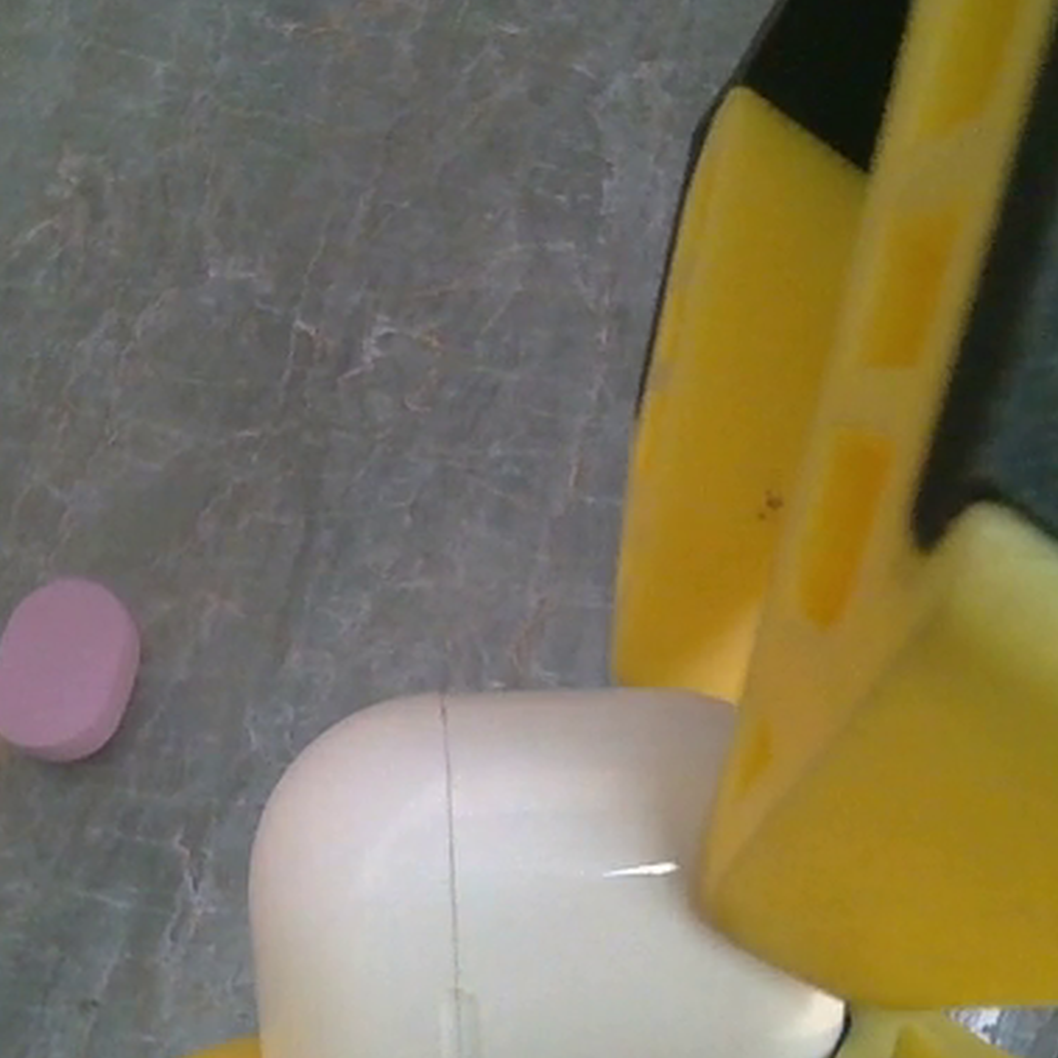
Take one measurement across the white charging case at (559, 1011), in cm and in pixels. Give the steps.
True size ≈ 4.0 cm
Endpoints: (261, 1011), (841, 1011)
Apparent size = 841 - 261 = 580 px
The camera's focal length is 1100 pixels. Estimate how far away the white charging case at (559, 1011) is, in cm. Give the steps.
Distance = focal length * true size / apparent size = 1100 * 4.0 / 580 = 7.6 cm
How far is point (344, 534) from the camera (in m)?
0.405
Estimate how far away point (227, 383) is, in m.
0.426
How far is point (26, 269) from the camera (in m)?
0.441
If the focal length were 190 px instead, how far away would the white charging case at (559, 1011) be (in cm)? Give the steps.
Distance = focal length * true size / apparent size = 190 * 4.0 / 580 = 1.3 cm
